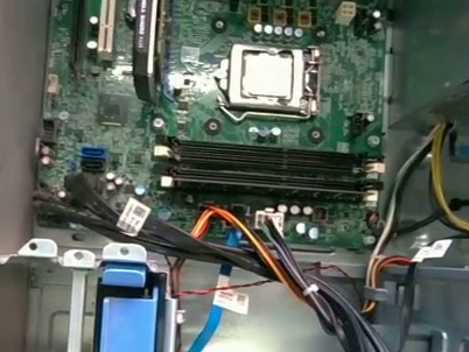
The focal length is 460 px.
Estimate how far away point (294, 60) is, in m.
0.33
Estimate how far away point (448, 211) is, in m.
0.30
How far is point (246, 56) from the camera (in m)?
0.33
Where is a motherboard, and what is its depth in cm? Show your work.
Pixel: (221, 82)
Edges: (45, 92), (383, 105)
Span in pixels = sqrt((383 - 45)**2 + (105 - 92)**2) = 338 px
Actual span ~ 24.2 cm
Depth = focal length * actual span / span in pixels = 460 * 24.2 / 338 = 32.9 cm
